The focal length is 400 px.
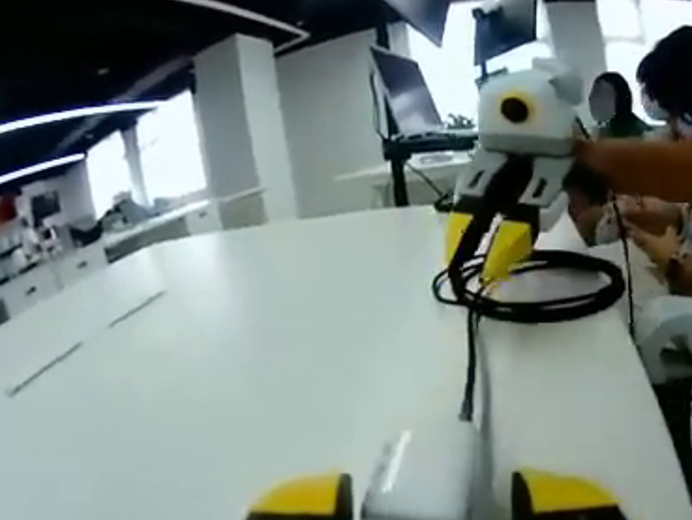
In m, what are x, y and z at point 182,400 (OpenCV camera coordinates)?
(-0.123, 0.097, 0.258)

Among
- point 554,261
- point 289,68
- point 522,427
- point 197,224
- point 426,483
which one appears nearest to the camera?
point 426,483

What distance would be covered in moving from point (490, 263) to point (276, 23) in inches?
187.35

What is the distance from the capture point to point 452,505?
9.4 cm

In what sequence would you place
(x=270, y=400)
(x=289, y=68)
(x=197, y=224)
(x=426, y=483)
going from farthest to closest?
(x=289, y=68)
(x=197, y=224)
(x=270, y=400)
(x=426, y=483)

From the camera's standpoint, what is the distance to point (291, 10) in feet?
12.623

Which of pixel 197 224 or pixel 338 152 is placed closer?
pixel 197 224

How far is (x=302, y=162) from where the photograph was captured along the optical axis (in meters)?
5.452

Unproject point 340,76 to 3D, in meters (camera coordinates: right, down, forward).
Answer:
(-0.165, -2.454, 4.908)

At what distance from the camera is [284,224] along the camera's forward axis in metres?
0.960

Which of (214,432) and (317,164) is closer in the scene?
(214,432)

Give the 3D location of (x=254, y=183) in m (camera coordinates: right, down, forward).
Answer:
(-1.041, -0.853, 4.278)

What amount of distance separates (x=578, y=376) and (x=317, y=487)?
16.5 centimetres

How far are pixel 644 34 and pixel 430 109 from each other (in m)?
4.398

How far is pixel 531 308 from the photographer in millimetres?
261

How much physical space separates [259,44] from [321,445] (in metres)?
5.022

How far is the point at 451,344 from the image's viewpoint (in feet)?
0.842

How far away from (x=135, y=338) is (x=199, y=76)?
4.756 m

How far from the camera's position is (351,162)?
516.5 centimetres

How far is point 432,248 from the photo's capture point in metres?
0.491

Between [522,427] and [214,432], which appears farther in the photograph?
[214,432]

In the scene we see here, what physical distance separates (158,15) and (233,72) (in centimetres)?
118.7

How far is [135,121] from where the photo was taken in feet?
18.670
